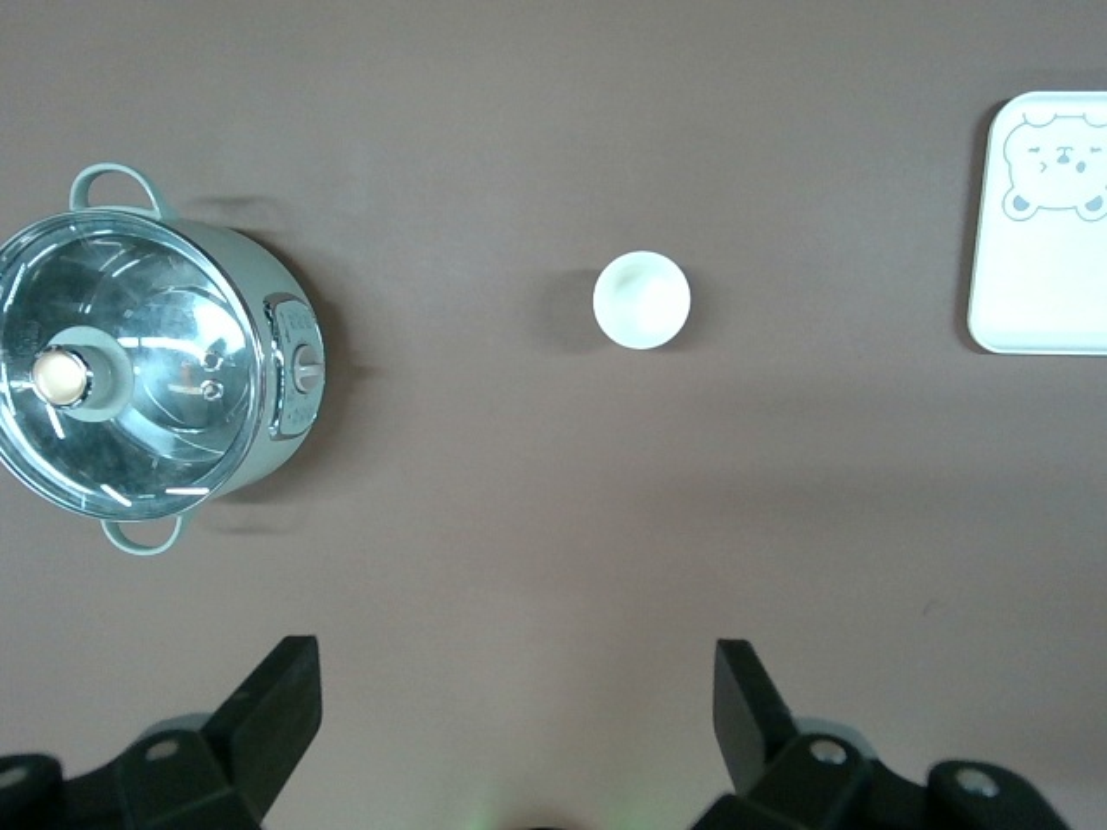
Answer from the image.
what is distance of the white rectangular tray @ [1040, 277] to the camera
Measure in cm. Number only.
58.5

